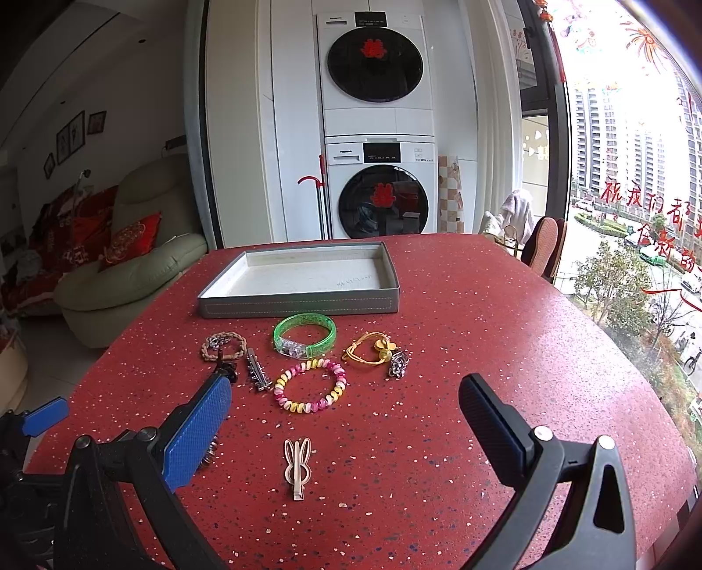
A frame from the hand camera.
1. What is the depth value of the table near (x=483, y=333)?
(A) 20 centimeters
(B) 68 centimeters
(C) 45 centimeters
(D) 30 centimeters
D
2. What is the depth value of pixel (x=447, y=240)?
(A) 14 centimeters
(B) 63 centimeters
(C) 38 centimeters
(D) 23 centimeters
B
3. What is the depth value of pixel (x=187, y=352)?
(A) 30 centimeters
(B) 60 centimeters
A
4. What is the depth value of pixel (x=481, y=214)?
(A) 71 centimeters
(B) 40 centimeters
(C) 126 centimeters
(D) 22 centimeters
C
